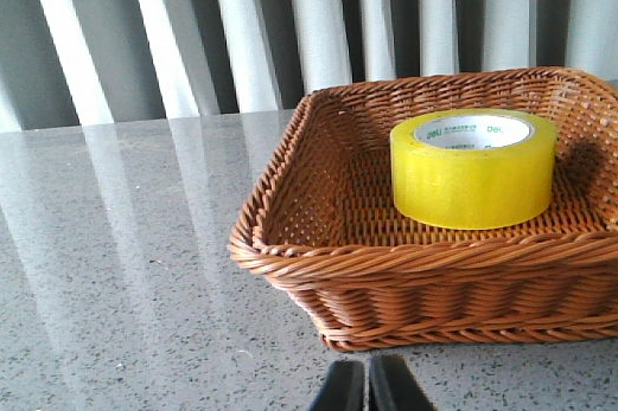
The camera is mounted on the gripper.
[INFO] the tape at <473, 167> est. width (inches): 4.2
[INFO] the tape at <473, 167> camera range (inches): 14.0
